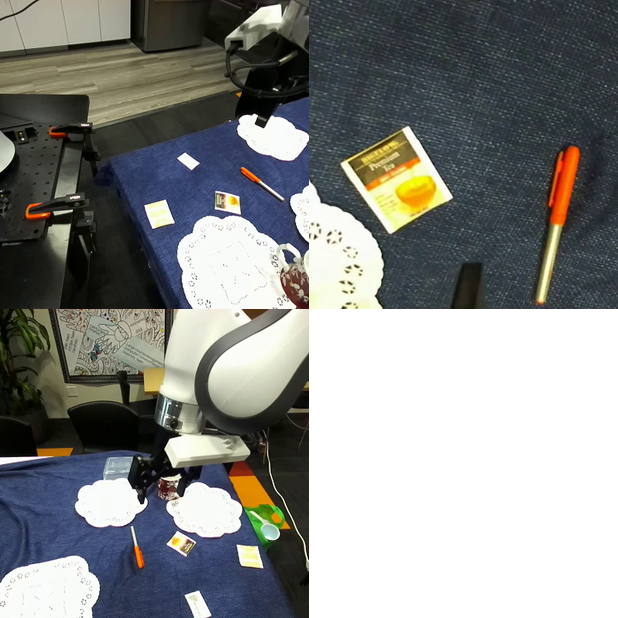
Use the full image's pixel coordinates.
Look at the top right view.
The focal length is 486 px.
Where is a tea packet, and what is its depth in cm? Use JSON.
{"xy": [397, 180], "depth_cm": 36.0}
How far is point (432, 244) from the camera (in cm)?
38.8
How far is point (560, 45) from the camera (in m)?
0.354
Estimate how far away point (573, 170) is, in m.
0.383
